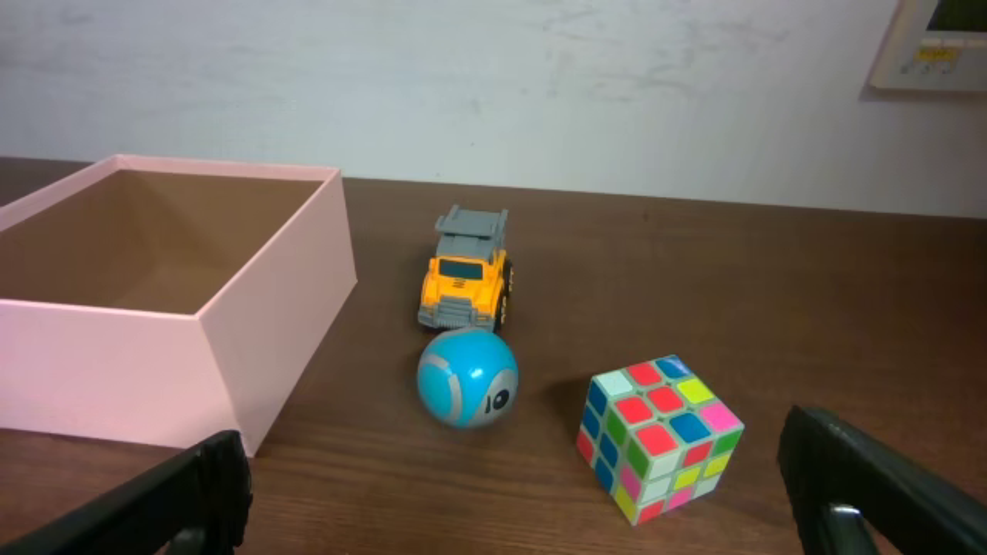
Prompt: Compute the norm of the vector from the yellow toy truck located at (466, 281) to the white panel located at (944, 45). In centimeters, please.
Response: Approximately 53.4 centimeters.

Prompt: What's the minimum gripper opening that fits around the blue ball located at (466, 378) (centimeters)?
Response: Approximately 5.8 centimeters.

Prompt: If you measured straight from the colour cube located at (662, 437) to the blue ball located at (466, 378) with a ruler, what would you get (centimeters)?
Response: Approximately 10.4 centimeters.

